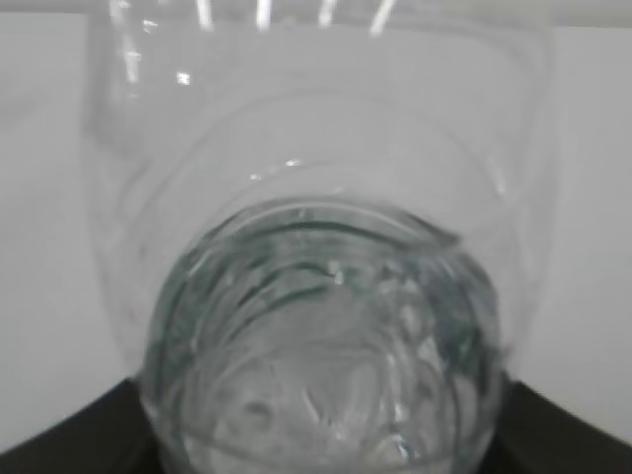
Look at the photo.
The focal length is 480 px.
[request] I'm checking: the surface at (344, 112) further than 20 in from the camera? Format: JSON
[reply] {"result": false}
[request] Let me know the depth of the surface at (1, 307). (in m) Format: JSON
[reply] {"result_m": 0.219}
